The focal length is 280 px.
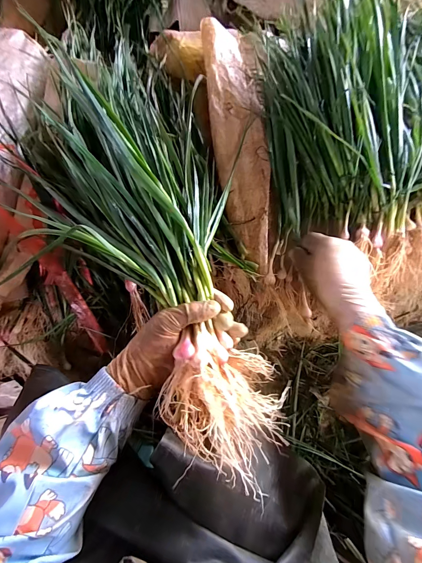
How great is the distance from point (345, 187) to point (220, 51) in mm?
331

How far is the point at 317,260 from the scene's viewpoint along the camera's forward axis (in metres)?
0.341

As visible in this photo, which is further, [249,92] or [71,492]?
[249,92]

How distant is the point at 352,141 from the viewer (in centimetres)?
39.7

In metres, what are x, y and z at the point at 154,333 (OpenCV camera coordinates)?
(-0.056, 0.051, 0.271)

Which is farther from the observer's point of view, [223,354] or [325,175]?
[325,175]

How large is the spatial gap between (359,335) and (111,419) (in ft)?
0.849

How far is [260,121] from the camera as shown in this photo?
1.524ft

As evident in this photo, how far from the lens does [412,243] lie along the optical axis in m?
0.437

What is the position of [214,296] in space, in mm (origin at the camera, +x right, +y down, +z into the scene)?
(2, 17, 300)

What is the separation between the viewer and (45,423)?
0.792 ft

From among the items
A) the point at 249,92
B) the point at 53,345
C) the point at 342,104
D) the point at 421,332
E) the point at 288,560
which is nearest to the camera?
the point at 288,560

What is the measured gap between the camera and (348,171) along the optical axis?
404mm

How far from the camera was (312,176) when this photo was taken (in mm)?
432

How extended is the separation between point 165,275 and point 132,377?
0.110 metres

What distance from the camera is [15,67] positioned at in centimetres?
51.0

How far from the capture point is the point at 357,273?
33.1cm

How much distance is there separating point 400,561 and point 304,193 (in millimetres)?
410

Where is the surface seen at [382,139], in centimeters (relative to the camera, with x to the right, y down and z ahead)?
(22.9, -18.8, 39.9)

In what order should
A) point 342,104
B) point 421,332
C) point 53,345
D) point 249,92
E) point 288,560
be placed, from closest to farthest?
point 288,560, point 342,104, point 53,345, point 249,92, point 421,332

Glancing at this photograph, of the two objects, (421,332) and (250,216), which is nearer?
(250,216)

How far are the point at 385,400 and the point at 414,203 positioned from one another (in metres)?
0.317

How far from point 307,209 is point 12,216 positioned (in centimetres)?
44.5
